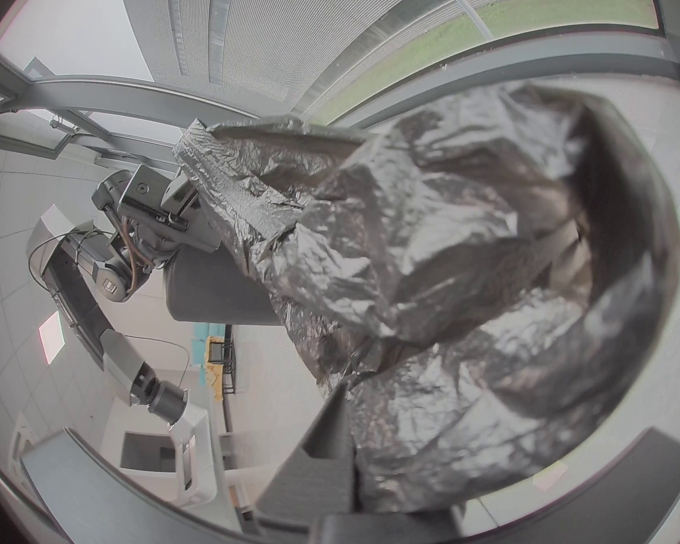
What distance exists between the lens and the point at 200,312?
1.048 ft

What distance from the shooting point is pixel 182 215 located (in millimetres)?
168

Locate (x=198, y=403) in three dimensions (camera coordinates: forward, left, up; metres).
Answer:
(0.367, 0.305, -0.280)

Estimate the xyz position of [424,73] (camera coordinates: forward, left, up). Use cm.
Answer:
(39.3, -21.0, 51.4)

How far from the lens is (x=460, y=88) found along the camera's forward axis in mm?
340

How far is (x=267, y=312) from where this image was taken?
36.6 centimetres

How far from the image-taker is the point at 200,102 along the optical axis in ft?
2.48

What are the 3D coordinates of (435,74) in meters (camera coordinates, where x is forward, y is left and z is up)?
(0.364, -0.226, 0.483)

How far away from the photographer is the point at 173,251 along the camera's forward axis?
0.22 metres

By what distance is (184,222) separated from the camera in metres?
0.17

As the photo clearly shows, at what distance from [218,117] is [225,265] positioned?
1043mm

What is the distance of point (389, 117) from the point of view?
0.56 m

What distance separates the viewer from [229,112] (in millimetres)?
842
